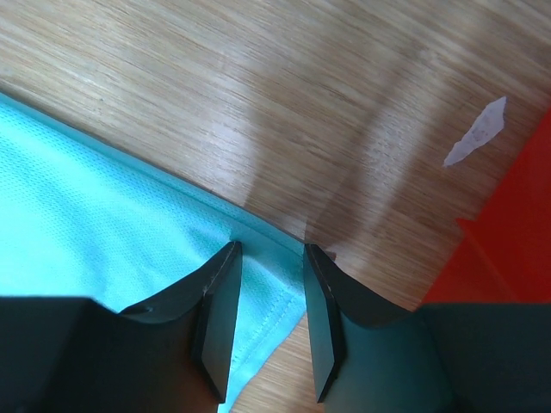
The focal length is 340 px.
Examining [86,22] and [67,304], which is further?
[86,22]

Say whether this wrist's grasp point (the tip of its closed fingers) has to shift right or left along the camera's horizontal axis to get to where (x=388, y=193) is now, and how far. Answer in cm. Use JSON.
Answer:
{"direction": "right", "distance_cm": 4.8}

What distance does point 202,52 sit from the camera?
118mm

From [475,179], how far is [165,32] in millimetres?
127

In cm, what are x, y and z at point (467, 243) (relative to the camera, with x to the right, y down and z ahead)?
(7.8, 1.5, 13.6)

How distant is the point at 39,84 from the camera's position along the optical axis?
13.0 cm

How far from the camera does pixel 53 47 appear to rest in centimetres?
12.3

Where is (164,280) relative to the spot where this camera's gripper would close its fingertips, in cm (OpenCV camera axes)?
(-5.5, 2.0, 2.2)

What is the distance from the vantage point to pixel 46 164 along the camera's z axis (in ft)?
0.479

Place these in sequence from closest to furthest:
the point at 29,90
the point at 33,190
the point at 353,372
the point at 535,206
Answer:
the point at 353,372
the point at 535,206
the point at 29,90
the point at 33,190

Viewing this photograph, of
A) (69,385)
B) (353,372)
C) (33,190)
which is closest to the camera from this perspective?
(69,385)

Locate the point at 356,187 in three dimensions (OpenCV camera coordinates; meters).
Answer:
(0.032, -0.008, 0.137)

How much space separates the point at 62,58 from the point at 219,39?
0.199 ft

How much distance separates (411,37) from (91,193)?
143 millimetres

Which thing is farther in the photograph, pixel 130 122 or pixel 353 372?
pixel 130 122

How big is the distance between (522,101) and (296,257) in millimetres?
104

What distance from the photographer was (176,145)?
13.6cm

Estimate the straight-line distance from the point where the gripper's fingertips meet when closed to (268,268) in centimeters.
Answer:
1.4

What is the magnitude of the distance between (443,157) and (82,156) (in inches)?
5.73

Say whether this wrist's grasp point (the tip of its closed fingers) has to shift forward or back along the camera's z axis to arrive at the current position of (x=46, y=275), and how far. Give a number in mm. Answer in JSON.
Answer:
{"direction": "forward", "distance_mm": 30}

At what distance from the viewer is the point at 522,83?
113mm

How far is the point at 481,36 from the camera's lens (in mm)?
108

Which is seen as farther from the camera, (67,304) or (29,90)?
(29,90)

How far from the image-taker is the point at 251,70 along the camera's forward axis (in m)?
0.120

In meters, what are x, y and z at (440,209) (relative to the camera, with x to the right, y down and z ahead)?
(0.067, 0.001, 0.138)

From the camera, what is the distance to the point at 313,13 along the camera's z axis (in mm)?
109

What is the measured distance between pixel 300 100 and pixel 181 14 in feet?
0.163
